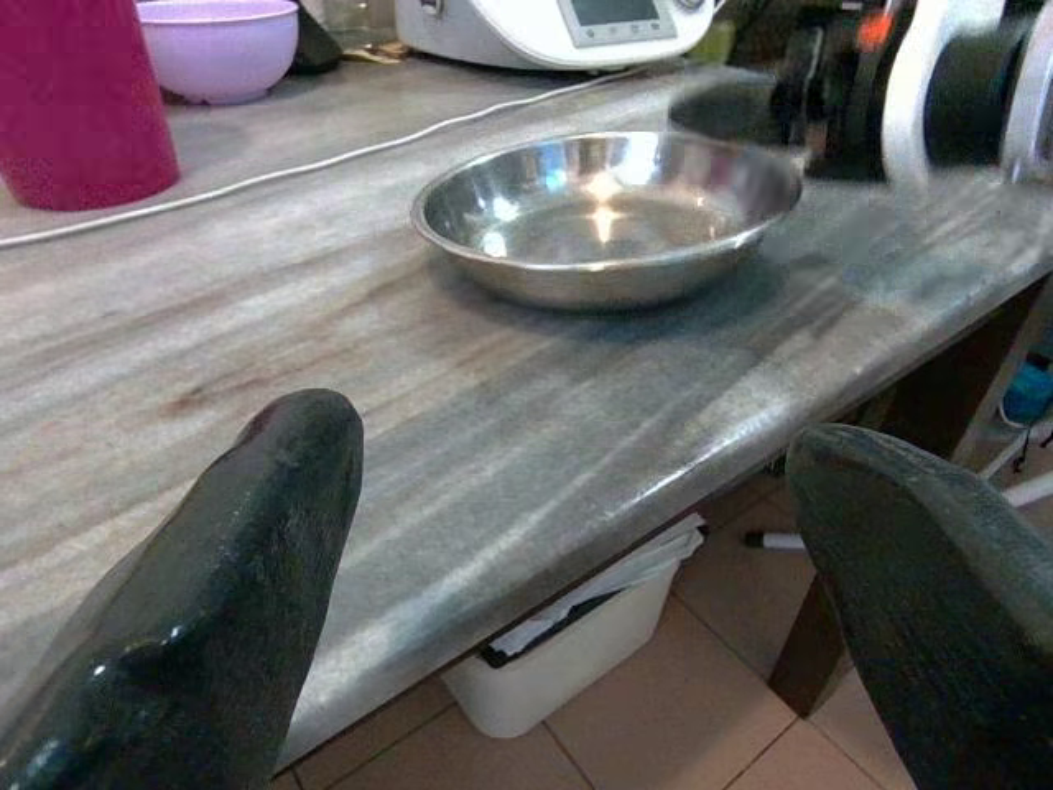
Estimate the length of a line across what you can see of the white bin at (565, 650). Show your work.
Real size ~ 29.0 cm
Opposite edges: (466, 714), (671, 584)
Size in pixels = sqrt((671 - 466)**2 + (714 - 584)**2) = 243 px
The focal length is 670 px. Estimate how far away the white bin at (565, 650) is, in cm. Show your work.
Distance from the camera = focal length * real size / size in pixels = 670 * 29.0 / 243 = 80.0 cm
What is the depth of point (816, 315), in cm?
25.9
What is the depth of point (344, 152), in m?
0.423
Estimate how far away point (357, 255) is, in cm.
30.3
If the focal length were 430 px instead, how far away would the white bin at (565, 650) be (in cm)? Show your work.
Distance from the camera = focal length * real size / size in pixels = 430 * 29.0 / 243 = 51.3 cm
